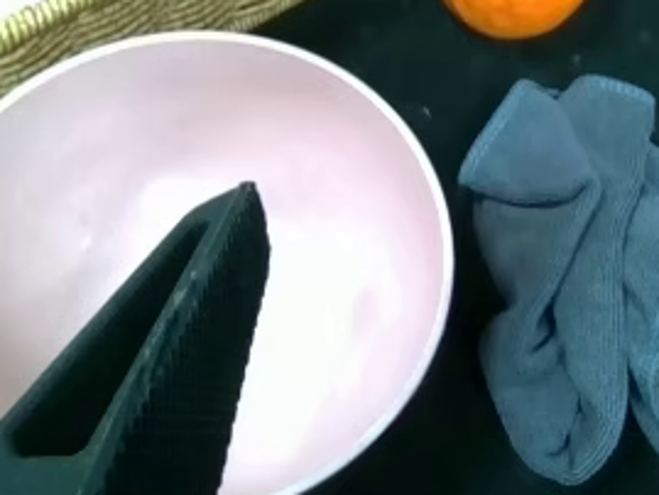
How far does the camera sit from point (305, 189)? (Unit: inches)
around 11.5 in
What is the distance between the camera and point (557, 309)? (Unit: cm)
around 25.0 cm
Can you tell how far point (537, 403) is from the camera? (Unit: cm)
around 25.7 cm
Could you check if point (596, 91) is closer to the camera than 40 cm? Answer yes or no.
yes
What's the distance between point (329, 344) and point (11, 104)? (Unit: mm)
around 123 mm
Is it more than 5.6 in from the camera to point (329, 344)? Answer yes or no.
yes
